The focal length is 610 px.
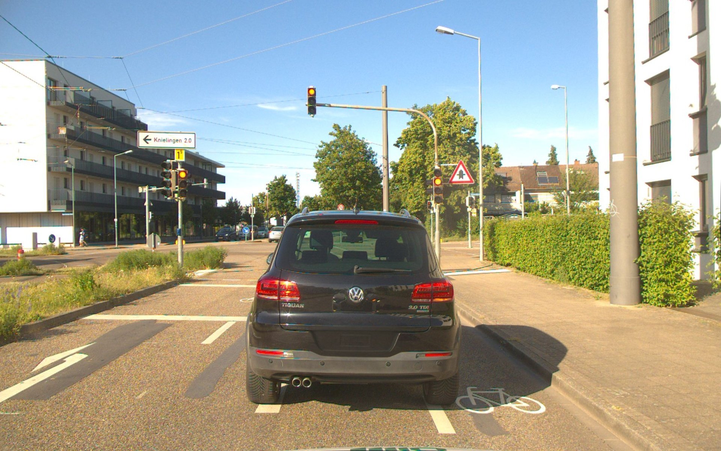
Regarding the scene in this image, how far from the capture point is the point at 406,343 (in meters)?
4.58

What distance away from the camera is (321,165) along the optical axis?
70384 mm

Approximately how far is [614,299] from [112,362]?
8400 mm

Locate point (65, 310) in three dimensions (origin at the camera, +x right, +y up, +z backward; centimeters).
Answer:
(-495, -139, -999)

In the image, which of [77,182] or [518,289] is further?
[77,182]

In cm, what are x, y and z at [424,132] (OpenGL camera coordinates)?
(486, 710, -5058)

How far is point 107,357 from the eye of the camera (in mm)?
6908

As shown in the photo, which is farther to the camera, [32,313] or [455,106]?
[455,106]

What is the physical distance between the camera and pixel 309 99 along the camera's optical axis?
19.3 meters

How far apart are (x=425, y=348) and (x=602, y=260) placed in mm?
9324

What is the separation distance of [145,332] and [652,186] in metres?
14.9

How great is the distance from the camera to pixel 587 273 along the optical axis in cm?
1337

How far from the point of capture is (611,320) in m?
9.00

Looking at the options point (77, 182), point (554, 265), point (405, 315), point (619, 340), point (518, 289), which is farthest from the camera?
point (77, 182)

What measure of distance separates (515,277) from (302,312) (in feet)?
42.5

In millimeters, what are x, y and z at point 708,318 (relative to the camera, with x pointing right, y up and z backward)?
(4996, -1353, -8872)

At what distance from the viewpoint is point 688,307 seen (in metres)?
10.1

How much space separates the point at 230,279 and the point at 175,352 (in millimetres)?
10317

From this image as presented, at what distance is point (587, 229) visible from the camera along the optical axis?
1320cm

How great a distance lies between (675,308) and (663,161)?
8.09m

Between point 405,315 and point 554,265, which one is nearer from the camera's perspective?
point 405,315

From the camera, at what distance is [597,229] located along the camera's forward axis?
12.8 m

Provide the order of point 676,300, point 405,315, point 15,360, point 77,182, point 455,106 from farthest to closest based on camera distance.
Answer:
point 77,182, point 455,106, point 676,300, point 15,360, point 405,315
